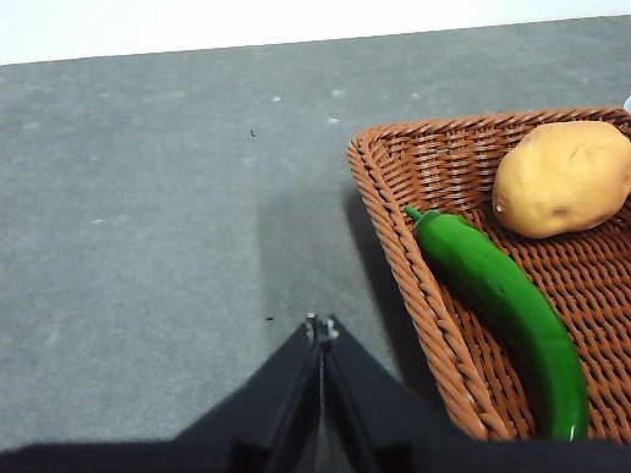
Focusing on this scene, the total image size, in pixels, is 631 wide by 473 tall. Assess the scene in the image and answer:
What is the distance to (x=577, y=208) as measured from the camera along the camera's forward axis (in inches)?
11.89

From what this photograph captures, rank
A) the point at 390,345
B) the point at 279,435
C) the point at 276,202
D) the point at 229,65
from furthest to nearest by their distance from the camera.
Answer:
the point at 229,65, the point at 276,202, the point at 390,345, the point at 279,435

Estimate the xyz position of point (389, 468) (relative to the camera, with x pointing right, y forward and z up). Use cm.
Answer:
(0.9, 6.6, -2.7)

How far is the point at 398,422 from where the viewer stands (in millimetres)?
83

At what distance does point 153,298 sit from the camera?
0.322 meters

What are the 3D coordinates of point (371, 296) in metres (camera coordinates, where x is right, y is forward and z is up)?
(0.032, 0.317, -0.034)

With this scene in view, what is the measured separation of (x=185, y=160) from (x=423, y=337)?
31.5cm

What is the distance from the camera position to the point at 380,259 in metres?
0.345

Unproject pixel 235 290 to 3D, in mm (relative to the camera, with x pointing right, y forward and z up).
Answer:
(-47, 326, -31)

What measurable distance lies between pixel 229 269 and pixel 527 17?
65.5 cm

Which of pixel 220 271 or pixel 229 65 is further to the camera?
pixel 229 65

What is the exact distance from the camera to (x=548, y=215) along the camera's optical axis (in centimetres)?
30.4

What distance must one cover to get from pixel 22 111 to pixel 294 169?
0.315m

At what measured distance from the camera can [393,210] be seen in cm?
27.0

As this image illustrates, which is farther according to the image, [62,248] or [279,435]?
[62,248]

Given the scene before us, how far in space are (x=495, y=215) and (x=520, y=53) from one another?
42.7 cm

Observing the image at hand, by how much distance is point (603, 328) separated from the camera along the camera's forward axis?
0.272 metres

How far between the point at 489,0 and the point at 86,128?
55.9cm

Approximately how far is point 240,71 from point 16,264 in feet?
1.239

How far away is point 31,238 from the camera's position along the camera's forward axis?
1.238 ft

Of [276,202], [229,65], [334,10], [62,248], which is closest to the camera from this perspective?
[62,248]

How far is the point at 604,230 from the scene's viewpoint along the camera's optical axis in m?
0.339
